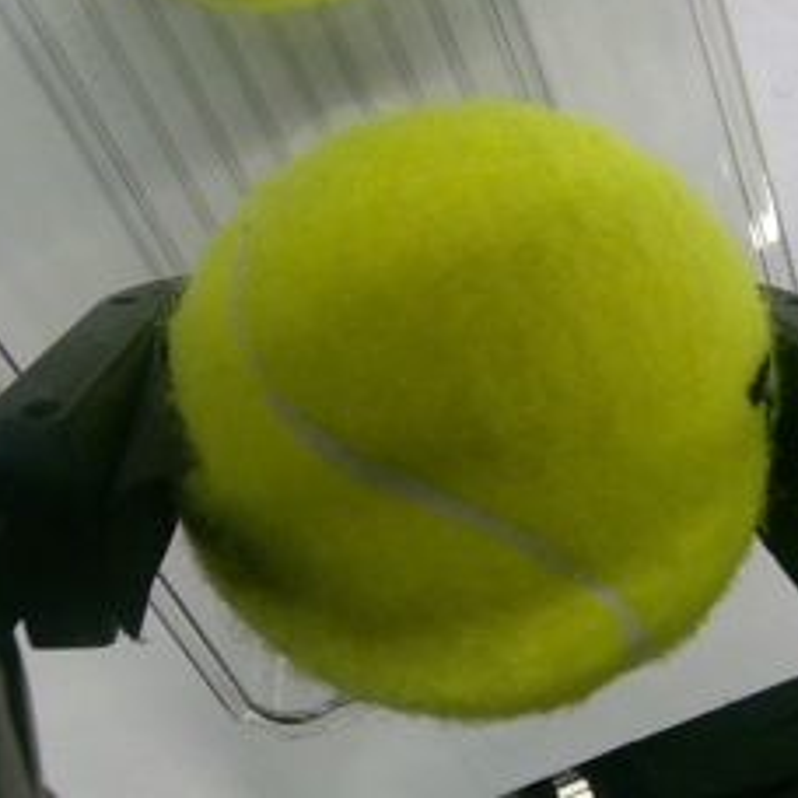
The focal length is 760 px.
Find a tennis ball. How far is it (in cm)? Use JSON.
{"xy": [467, 344], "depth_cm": 7.5}
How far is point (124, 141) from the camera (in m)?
0.150
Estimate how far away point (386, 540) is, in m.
0.078
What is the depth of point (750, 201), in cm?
17.4
